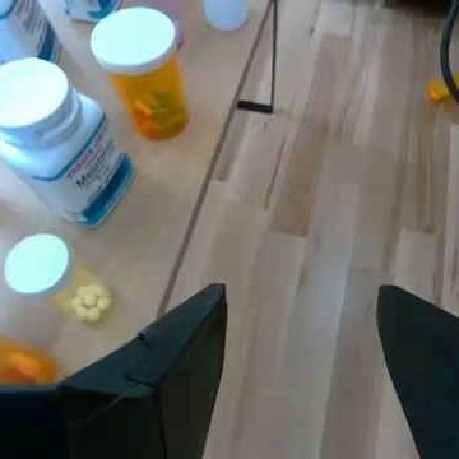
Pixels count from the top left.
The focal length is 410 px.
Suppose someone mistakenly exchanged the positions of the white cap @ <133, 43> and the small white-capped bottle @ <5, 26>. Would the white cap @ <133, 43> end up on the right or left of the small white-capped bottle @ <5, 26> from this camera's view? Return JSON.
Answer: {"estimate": "left"}
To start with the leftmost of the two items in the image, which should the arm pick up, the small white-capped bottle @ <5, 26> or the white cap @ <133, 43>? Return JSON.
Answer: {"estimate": "the small white-capped bottle"}
